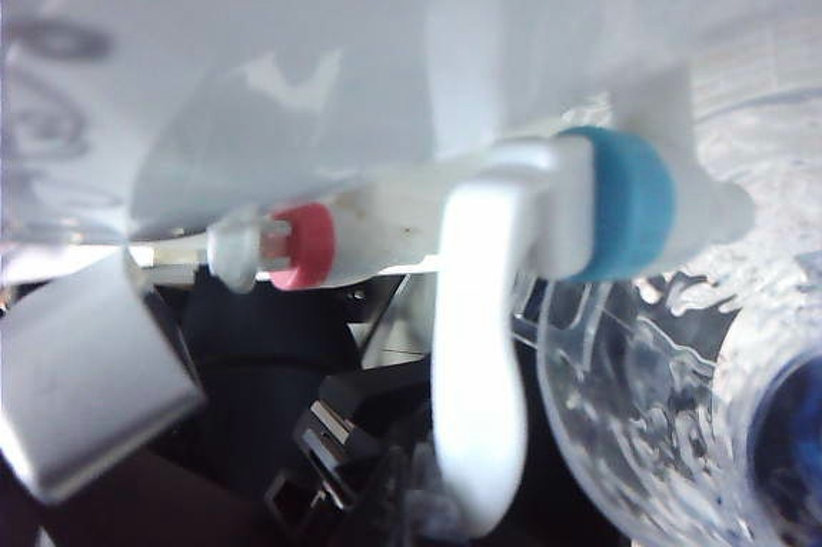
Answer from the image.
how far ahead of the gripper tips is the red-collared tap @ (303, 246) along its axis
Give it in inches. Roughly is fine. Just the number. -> 3
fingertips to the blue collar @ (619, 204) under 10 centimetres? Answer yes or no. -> yes
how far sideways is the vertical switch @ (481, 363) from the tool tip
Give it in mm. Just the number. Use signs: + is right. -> 11
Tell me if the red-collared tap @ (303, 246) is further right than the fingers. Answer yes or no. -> no
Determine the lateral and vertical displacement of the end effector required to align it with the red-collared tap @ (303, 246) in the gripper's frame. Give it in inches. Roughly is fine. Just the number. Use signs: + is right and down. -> -1, 1
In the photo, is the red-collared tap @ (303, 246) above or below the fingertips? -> above
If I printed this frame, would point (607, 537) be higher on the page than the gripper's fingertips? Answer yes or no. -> no
